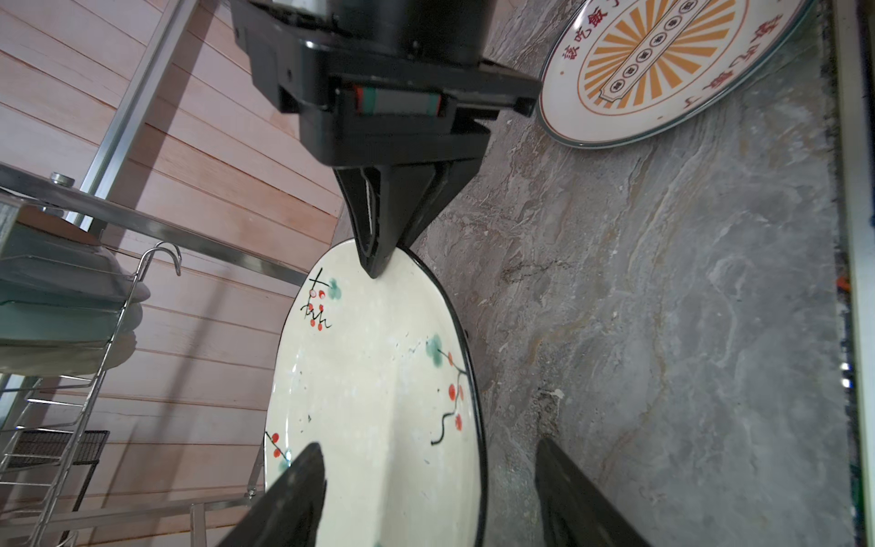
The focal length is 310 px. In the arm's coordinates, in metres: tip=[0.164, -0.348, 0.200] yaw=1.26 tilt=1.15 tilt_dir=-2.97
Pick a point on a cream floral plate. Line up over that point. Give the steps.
Cream floral plate: at (375, 388)
Where the gripper would land: (470, 457)
Error right in the image ≈ -0.066 m
Error up in the image ≈ 0.031 m
Image right, in the arm's axes = (cos(yaw), sin(yaw)) = (cos(1.26), sin(1.26)) = (0.306, 0.952)
Image up, in the arm's axes = (-sin(yaw), cos(yaw)) = (-0.952, 0.306)
Move = error right × image right + error up × image up = -0.066 × (0.306, 0.952) + 0.031 × (-0.952, 0.306) = (-0.050, -0.053) m
Target = tip + move = (0.164, -0.348) + (-0.050, -0.053) = (0.114, -0.401) m
Distance to move = √((-0.050)² + (-0.053)²) = 0.073 m
Lined up to begin with (within 0.02 m)? 0.073 ≥ 0.02, so no
